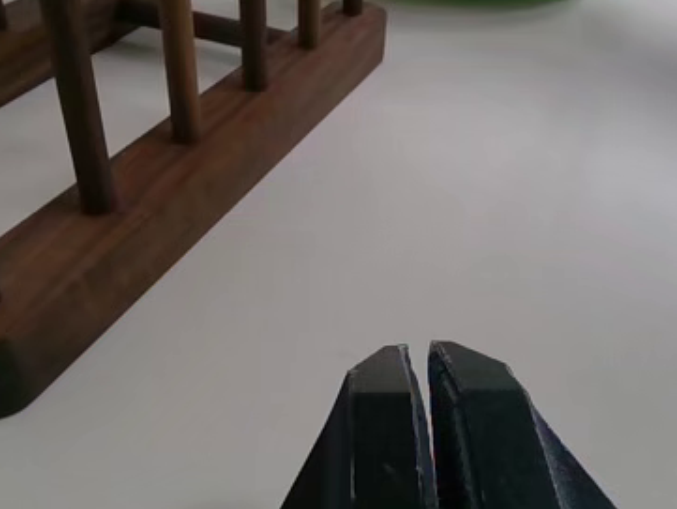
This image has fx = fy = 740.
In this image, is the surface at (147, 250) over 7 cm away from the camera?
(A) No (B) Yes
(B) Yes
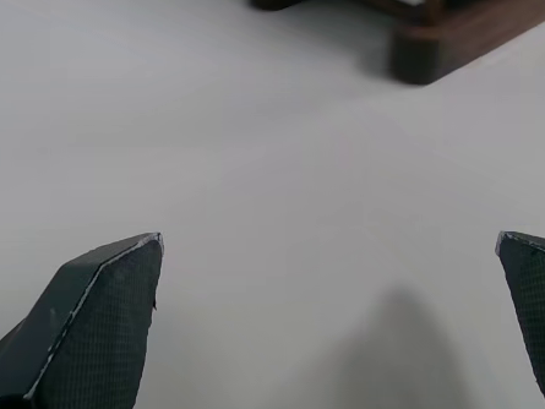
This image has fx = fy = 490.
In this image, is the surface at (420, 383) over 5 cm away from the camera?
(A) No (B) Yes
(B) Yes
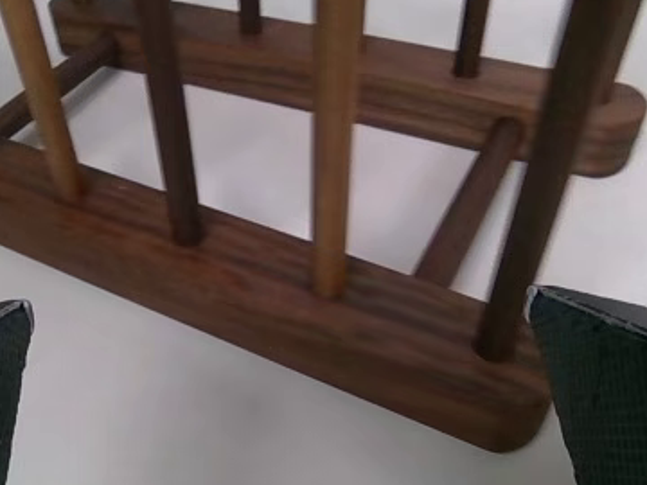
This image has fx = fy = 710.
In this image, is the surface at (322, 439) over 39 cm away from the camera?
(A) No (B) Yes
(A) No
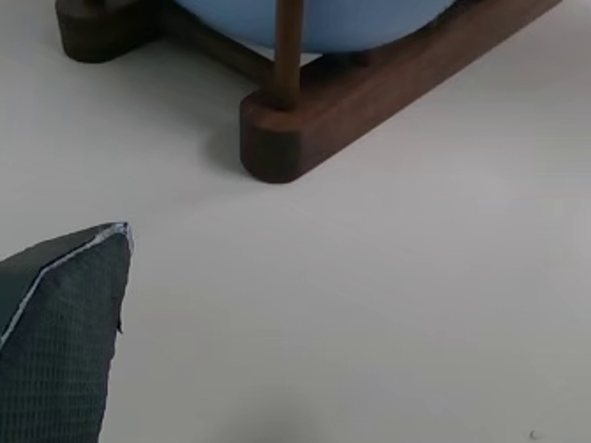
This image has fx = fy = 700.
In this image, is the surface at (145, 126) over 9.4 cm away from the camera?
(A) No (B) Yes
(B) Yes
